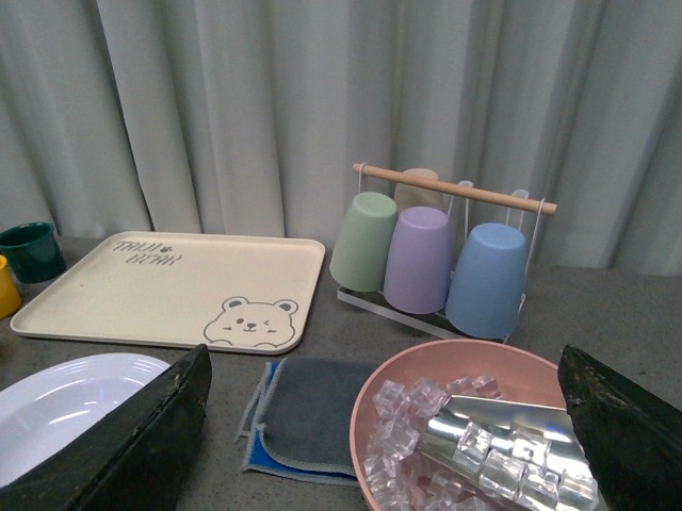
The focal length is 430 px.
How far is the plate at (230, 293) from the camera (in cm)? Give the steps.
Physical size ≈ 38.1 cm
Edge pixels: (54, 282), (311, 298)
Size in the image = √((311 − 54)² + (298 − 282)²) = 257 px
Depth = focal length × physical size ÷ size in the image = 430 × 38.1 ÷ 257 = 63.7 cm
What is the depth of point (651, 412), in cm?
7.5
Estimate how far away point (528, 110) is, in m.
0.585
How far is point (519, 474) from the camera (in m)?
0.284
